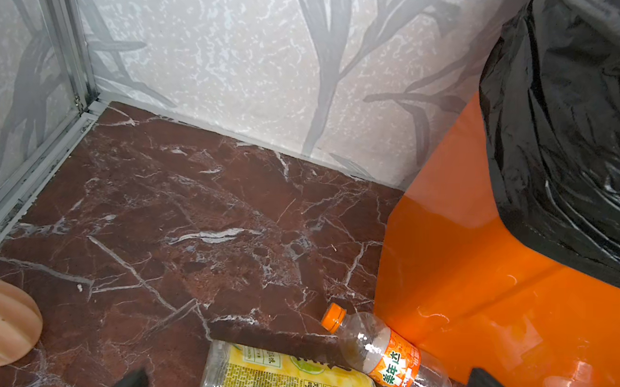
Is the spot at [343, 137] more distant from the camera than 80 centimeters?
No
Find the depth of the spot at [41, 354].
30.4 centimeters
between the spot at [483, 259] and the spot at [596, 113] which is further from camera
The spot at [483, 259]
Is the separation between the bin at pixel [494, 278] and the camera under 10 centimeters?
No
